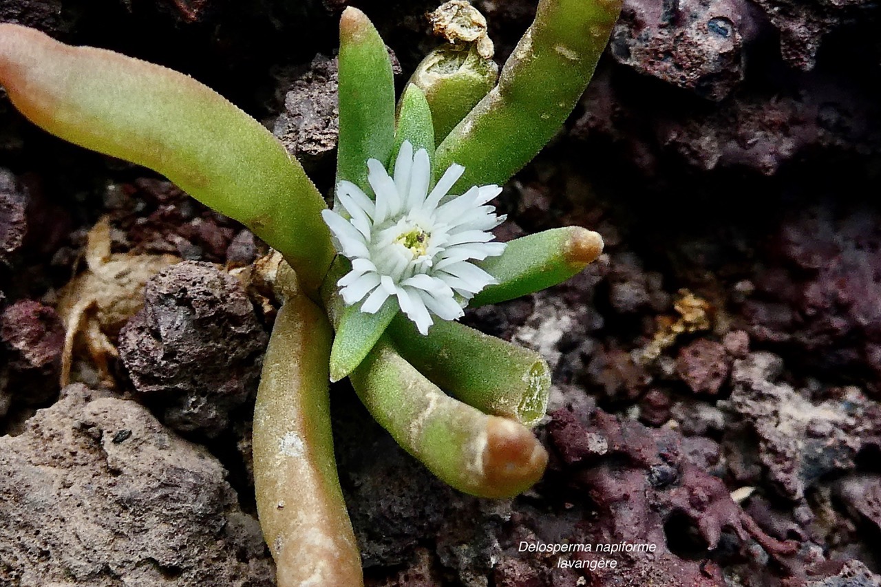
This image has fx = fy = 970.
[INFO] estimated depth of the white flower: 8 centimeters
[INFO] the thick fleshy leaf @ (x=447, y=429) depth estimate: 7 centimeters
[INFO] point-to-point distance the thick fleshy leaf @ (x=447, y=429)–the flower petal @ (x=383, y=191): 2 centimeters
